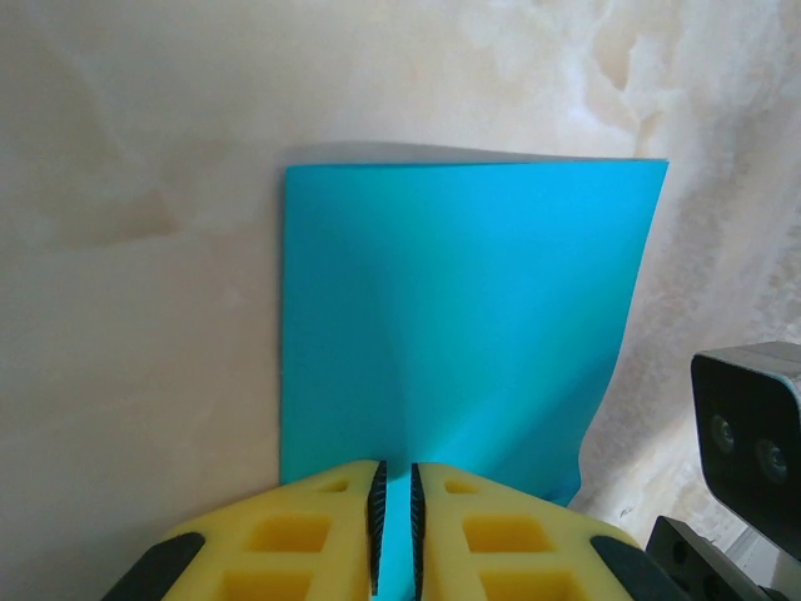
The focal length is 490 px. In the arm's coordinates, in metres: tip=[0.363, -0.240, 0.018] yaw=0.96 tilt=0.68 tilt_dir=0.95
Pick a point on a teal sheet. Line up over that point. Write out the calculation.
Teal sheet: pixel (457, 294)
Going straight down, the gripper lands at: (390, 478)
Offset right in the image ~ 0.014 m
Offset up in the image ~ 0.036 m
Image right, in the arm's axes = (cos(yaw), sin(yaw)) = (cos(0.96), sin(0.96)) = (0.574, 0.819)
Image up, in the arm's axes = (-sin(yaw), cos(yaw)) = (-0.819, 0.574)
Move = offset right * image right + offset up * image up = 0.014 * (0.574, 0.819) + 0.036 * (-0.819, 0.574) = (-0.021, 0.032) m
New position = tip + move = (0.363, -0.240) + (-0.021, 0.032) = (0.342, -0.208) m
Length of the move = sqrt((-0.021)**2 + 0.032**2) = 0.038 m
Lined up before the move (within 0.02 m)? 0.038 >= 0.02, so no
